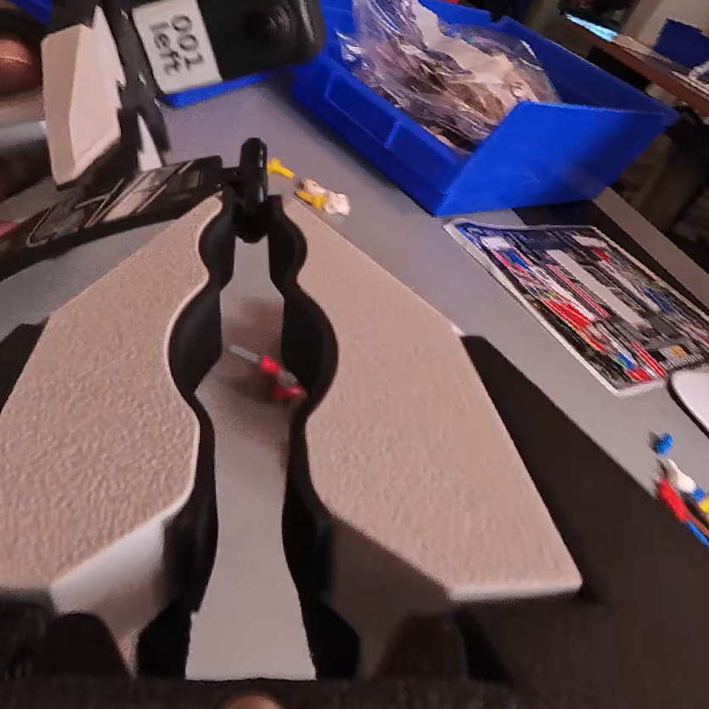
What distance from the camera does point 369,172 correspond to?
51.3 cm

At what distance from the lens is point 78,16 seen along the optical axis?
186 mm

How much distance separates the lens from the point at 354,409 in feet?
0.28

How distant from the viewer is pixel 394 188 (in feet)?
1.68

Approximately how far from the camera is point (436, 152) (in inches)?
18.25

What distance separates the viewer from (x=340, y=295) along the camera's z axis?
0.10m

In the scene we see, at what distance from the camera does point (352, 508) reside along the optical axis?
2.92 inches

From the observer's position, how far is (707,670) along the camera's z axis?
0.07 m

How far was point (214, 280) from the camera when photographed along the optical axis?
10.5cm
